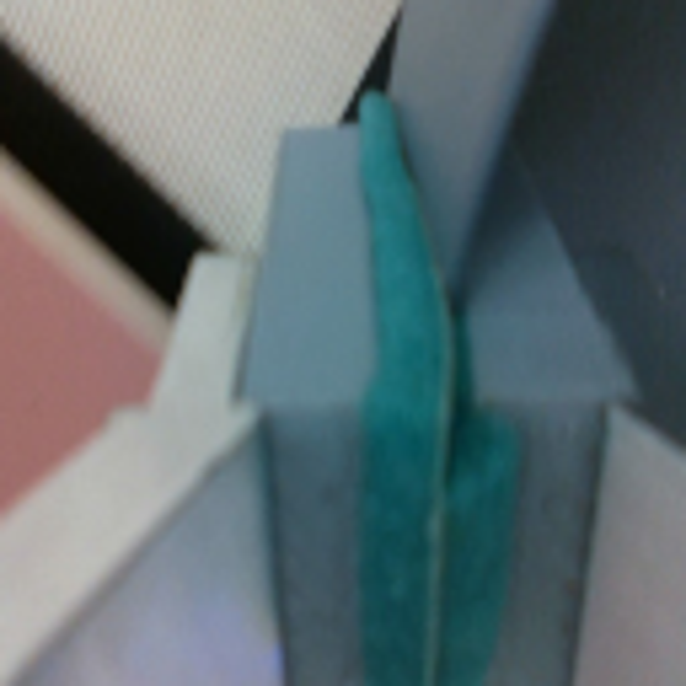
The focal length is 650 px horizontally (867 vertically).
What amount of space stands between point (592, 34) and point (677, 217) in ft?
0.130

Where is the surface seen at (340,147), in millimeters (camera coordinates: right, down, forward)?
(0, -20, 86)

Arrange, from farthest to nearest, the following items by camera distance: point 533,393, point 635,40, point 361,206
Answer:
point 635,40, point 361,206, point 533,393

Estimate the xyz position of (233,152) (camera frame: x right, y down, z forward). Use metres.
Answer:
(-0.027, -0.036, 0.160)

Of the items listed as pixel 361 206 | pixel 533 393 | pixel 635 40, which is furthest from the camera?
pixel 635 40

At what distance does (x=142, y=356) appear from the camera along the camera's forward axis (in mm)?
161

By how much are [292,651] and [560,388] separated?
0.030 m

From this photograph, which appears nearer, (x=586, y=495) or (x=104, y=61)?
(x=586, y=495)

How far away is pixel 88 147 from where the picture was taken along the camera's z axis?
0.159 metres

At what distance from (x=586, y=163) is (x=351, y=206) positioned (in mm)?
97

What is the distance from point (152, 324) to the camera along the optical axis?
15.7 cm

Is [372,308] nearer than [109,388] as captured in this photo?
Yes

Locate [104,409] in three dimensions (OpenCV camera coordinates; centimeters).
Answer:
(-6.0, 1.2, 16.6)

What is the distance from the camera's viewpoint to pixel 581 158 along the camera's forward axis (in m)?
0.151

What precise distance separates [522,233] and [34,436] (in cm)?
14.4

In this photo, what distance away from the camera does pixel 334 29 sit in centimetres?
15.0

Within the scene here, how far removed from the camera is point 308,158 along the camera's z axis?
0.084 m

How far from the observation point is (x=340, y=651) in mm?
61

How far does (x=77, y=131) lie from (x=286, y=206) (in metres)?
0.104

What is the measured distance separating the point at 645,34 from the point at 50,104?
13.6cm

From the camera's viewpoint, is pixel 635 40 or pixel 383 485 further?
pixel 635 40

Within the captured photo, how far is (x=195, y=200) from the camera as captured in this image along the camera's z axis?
16.3 cm

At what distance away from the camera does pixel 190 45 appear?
153 millimetres
